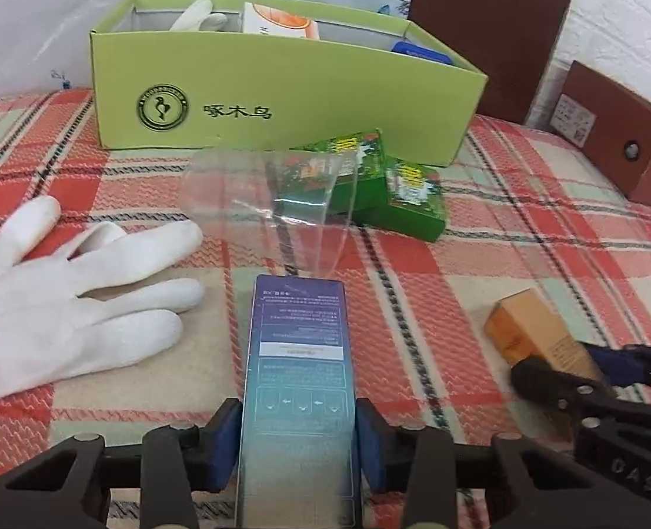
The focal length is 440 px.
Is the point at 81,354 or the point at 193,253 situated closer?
the point at 81,354

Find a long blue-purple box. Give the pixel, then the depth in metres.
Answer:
[297,374], 0.148 metres

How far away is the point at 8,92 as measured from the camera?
0.35 metres

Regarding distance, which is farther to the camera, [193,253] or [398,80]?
[398,80]

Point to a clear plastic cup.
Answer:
[269, 197]

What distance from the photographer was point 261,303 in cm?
17.2

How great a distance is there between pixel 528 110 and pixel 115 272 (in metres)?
0.54

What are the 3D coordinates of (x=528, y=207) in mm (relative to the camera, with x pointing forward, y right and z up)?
(350, 176, 52)

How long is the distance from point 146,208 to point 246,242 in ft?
0.22

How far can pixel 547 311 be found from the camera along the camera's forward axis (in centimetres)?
21.8

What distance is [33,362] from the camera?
14.7 centimetres

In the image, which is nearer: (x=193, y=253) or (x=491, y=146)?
(x=193, y=253)

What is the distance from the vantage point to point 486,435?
0.18 meters

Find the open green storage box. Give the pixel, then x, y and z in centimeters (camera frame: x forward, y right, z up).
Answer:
[280, 86], at (27.4, -2.9, 11.9)

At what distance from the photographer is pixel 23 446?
12.7 centimetres

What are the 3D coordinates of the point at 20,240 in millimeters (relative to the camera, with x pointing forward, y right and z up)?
(190, -160, 16)

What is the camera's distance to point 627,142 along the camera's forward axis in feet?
1.38

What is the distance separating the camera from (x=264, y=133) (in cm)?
29.9

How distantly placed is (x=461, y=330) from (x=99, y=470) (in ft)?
0.63

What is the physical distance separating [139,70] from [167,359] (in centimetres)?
18.5
